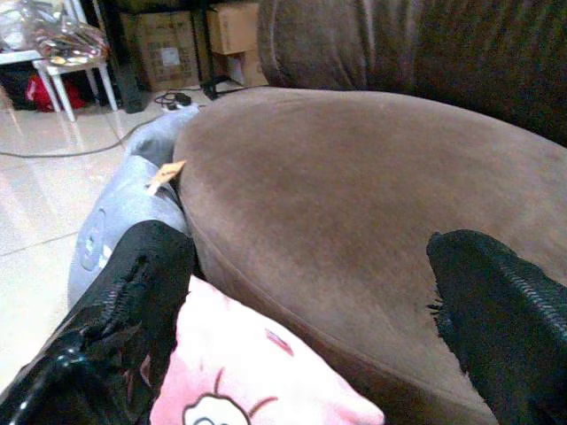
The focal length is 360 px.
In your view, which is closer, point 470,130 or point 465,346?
point 465,346

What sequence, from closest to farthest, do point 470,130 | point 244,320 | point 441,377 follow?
1. point 441,377
2. point 244,320
3. point 470,130

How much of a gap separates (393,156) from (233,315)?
9.85 inches

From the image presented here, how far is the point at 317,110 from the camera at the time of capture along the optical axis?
0.535 metres

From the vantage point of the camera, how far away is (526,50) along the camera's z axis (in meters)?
0.543

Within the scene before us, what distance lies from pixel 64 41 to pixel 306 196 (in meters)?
1.739

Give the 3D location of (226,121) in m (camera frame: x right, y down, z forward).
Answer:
(-0.087, -0.129, 0.539)

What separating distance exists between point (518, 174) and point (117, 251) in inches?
17.60

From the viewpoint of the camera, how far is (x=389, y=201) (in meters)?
0.347

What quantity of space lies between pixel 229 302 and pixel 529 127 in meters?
0.528

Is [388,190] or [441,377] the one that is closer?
[441,377]

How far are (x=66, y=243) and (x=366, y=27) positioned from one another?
90.3 centimetres

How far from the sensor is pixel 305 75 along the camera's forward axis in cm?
74.0

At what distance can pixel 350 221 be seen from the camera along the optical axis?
33.1 centimetres

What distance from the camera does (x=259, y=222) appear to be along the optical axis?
0.354 meters

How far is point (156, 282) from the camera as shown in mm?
75

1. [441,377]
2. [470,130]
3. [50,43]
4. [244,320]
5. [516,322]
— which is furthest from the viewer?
[50,43]

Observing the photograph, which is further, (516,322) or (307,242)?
(307,242)

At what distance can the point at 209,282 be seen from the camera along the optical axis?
1.307 feet

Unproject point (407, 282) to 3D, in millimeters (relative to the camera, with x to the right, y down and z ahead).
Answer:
(96, 58, 282)

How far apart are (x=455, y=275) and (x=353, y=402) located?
203mm

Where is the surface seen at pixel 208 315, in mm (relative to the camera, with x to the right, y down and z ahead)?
(-68, 95, 320)

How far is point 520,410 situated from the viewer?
6.7 centimetres
